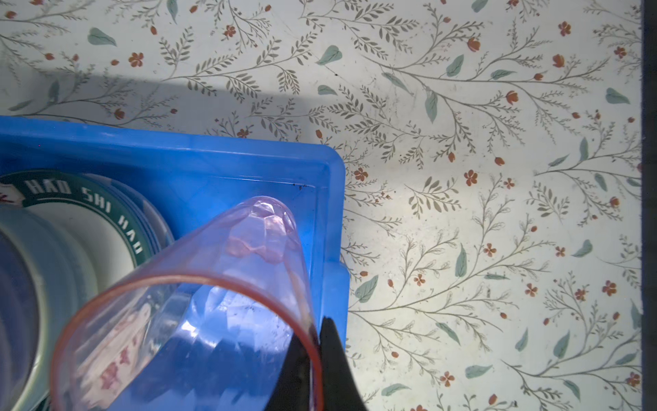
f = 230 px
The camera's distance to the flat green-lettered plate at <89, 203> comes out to 8.1 inches.
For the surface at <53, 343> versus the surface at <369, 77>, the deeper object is the surface at <369, 77>.
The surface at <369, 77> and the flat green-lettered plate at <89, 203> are 11.9 inches apart.
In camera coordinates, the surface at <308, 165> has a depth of 6.8 inches.
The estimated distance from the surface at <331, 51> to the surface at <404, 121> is 4.5 inches.
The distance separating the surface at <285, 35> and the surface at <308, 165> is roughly 7.2 inches.
